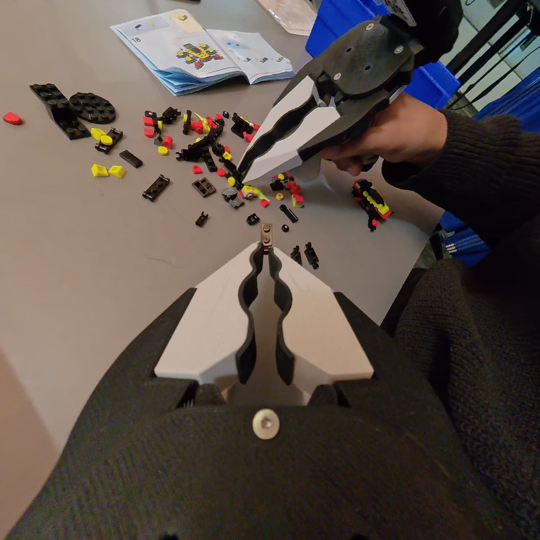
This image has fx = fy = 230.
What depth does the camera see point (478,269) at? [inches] About 9.8 inches
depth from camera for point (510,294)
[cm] About 19.5 centimetres
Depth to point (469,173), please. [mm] About 244 millimetres
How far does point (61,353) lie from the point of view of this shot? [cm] About 12.7 centimetres
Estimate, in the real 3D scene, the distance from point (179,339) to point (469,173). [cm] About 32.4 centimetres
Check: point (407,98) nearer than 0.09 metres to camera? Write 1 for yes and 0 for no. 0
